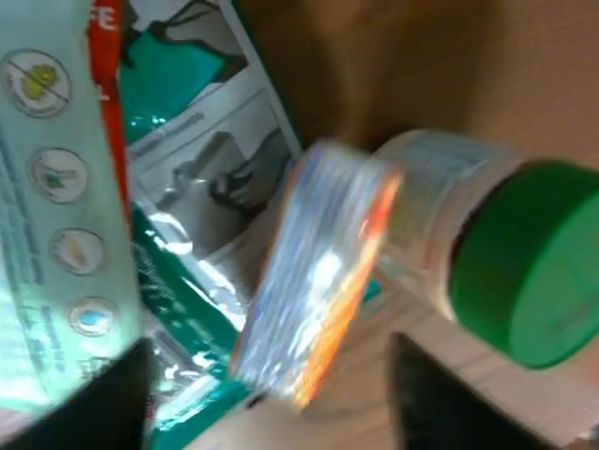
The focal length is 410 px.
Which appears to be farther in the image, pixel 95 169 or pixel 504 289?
pixel 504 289

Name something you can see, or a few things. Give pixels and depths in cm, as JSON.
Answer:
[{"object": "silver-and-orange packet", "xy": [315, 275], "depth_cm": 11.8}, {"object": "green lid", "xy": [544, 261], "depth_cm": 11.9}]

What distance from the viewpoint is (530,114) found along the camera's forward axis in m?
0.223

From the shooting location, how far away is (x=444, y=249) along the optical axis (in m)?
0.135

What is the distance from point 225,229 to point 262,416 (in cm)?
12.1

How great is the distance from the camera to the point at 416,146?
0.543ft

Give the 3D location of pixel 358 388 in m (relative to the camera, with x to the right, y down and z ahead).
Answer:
(0.034, 0.096, 0.242)

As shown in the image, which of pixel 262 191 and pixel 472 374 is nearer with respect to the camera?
pixel 262 191

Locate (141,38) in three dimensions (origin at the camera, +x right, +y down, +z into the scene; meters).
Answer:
(-0.044, -0.052, 0.108)

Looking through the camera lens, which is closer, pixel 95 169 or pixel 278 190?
pixel 95 169

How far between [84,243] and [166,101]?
0.050m

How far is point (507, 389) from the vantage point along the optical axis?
1.107 ft

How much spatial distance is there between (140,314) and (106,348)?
1.2cm

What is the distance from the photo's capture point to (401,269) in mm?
157

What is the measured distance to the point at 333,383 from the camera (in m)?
0.230

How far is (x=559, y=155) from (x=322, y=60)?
0.173m

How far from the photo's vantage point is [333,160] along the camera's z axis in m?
0.118

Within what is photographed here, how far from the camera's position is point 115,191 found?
0.094 meters
